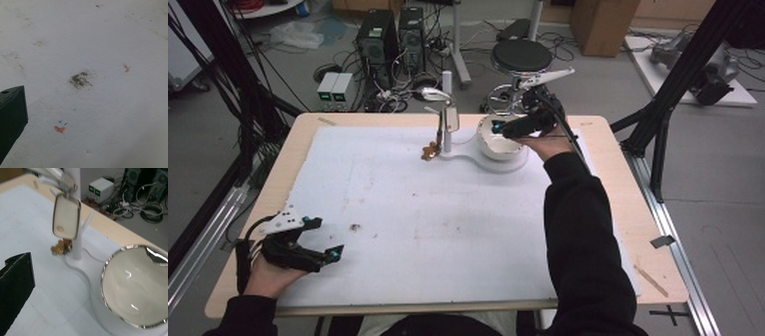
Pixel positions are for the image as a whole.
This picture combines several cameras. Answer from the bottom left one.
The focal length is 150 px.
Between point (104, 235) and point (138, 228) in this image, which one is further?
point (138, 228)

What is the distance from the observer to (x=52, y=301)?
30.1 centimetres

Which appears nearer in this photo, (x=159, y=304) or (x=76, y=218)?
(x=76, y=218)

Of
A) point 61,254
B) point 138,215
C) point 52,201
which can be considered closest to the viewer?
point 61,254

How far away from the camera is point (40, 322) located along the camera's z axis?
0.28 metres

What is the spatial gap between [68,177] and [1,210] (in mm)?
368

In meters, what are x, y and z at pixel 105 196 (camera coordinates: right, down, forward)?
(0.217, -0.562, 1.528)

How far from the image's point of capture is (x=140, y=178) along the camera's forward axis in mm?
1395

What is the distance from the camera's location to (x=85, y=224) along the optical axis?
294mm

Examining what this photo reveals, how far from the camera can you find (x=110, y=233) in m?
0.44

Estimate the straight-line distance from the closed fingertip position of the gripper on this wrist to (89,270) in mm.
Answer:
219

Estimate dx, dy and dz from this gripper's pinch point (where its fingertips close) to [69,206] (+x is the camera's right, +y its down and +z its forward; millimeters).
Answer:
(-33, -71, 103)

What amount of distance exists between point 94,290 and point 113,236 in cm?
18.9

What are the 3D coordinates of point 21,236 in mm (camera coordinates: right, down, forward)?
(-164, -39, 404)

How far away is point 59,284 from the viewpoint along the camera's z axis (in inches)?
12.72

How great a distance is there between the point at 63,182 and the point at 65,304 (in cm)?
21.9

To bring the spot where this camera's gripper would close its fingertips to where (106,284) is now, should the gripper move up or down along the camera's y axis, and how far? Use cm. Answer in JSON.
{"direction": "down", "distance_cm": 5.0}

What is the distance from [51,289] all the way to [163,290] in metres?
0.21

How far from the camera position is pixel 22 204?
49.3 centimetres

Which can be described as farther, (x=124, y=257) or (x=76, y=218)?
(x=124, y=257)

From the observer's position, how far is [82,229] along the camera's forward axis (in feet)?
0.97

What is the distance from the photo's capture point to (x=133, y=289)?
29.8cm

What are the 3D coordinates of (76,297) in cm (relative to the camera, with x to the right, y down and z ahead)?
(-1.4, 9.2, 30.6)

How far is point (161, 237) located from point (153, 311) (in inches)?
47.31

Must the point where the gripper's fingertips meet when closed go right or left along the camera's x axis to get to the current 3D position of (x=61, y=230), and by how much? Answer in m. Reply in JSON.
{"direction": "left", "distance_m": 0.047}

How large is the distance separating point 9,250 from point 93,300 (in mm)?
239

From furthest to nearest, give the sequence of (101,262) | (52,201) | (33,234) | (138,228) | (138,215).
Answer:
(138,215) → (138,228) → (52,201) → (33,234) → (101,262)
